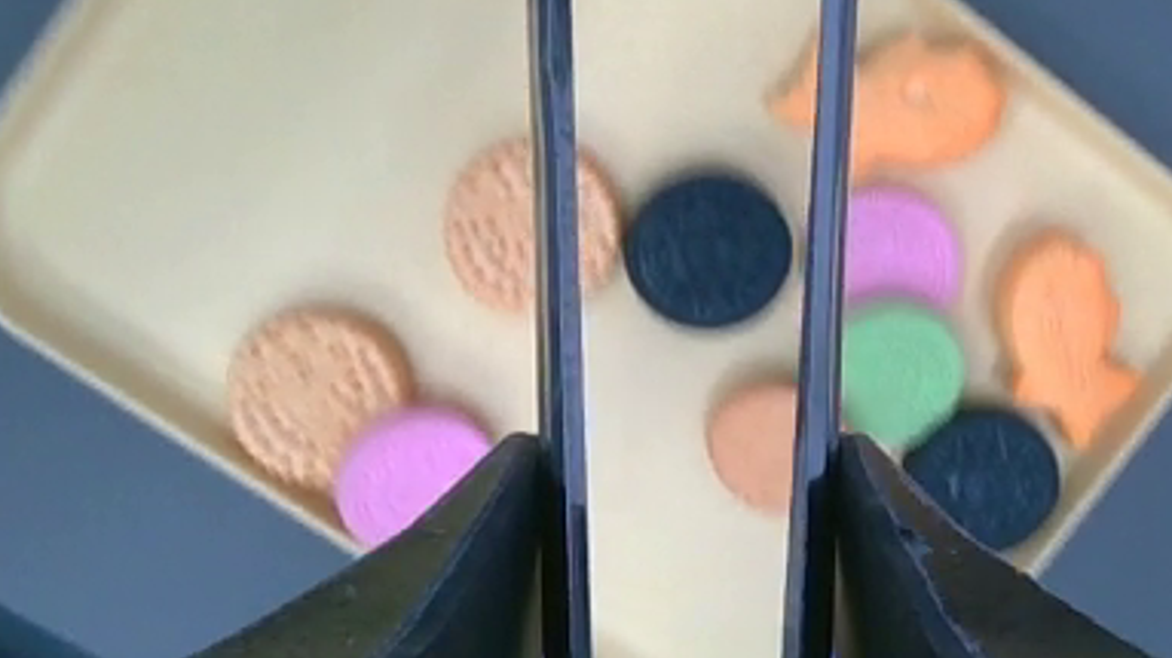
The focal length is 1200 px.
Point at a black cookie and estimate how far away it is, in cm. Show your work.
Pixel: (708, 246)
Opposite edges: (637, 287), (782, 214)
Apparent size = √((782 - 637)² + (287 - 214)²) = 162 px
Physical size ≈ 4.4 cm
Distance from the camera = focal length · physical size / apparent size = 1200 · 4.4 / 162 = 32.6 cm
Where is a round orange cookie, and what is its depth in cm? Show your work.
Pixel: (313, 374)
Opposite edges: (251, 454), (367, 320)
Apparent size = √((367 - 251)² + (454 - 320)²) = 177 px
Physical size ≈ 4.9 cm
Distance from the camera = focal length · physical size / apparent size = 1200 · 4.9 / 177 = 33.2 cm
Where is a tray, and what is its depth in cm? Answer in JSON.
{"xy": [234, 133], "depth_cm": 32.2}
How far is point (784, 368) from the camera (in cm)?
34.7
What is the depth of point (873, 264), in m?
0.338
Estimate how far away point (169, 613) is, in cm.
34.4
